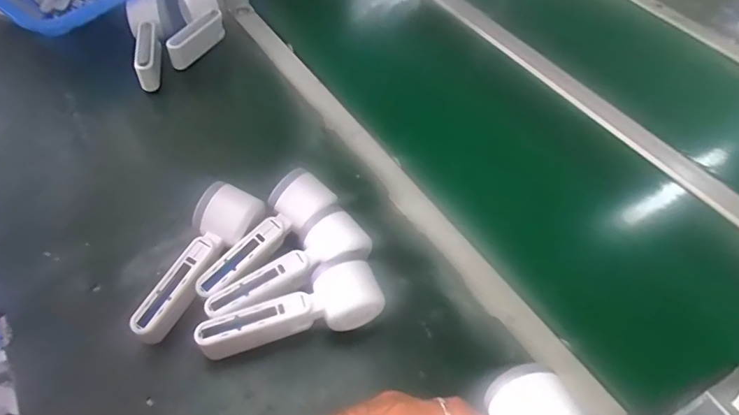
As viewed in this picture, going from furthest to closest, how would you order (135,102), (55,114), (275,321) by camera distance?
(135,102) > (55,114) > (275,321)

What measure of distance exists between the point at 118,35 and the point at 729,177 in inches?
39.79

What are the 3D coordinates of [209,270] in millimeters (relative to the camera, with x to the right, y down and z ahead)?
(-147, 58, 429)

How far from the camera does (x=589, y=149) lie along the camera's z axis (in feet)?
2.843

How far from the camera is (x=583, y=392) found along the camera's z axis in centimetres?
43.2

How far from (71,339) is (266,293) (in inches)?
7.42

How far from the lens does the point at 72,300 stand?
0.436m

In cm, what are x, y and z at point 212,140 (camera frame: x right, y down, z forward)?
(-24.6, -10.5, 73.5)

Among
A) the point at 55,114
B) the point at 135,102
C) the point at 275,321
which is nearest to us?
the point at 275,321

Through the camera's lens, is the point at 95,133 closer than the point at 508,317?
No

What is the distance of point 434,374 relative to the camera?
1.433 ft

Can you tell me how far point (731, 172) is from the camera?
0.875m

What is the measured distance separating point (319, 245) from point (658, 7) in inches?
32.34

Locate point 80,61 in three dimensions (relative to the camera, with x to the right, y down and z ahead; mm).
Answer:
(-362, -183, 579)

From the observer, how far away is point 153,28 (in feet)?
2.017

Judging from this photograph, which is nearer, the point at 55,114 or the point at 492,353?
the point at 492,353

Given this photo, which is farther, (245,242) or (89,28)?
(89,28)

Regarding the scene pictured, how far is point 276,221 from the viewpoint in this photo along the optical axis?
46.2 centimetres

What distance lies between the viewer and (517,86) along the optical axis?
2.991 feet

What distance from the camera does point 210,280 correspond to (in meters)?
0.425

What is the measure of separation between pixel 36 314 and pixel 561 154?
0.833 m

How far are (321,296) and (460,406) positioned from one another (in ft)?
0.480
